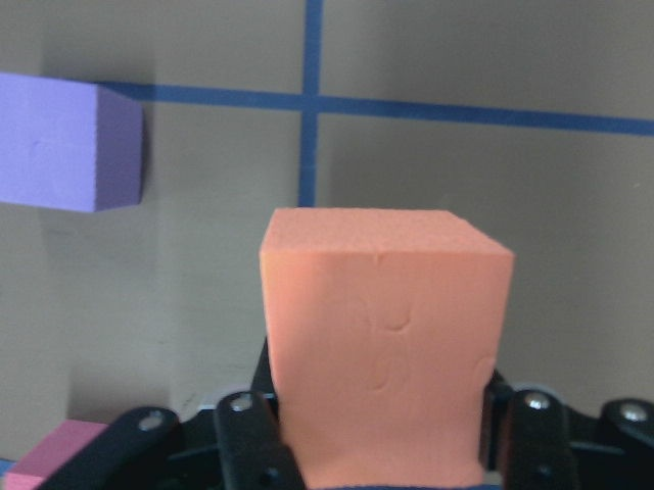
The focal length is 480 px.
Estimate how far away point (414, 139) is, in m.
0.28
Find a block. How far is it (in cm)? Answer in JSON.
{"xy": [384, 300], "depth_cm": 10.8}
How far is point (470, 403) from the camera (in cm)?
11.7
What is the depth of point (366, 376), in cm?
11.2
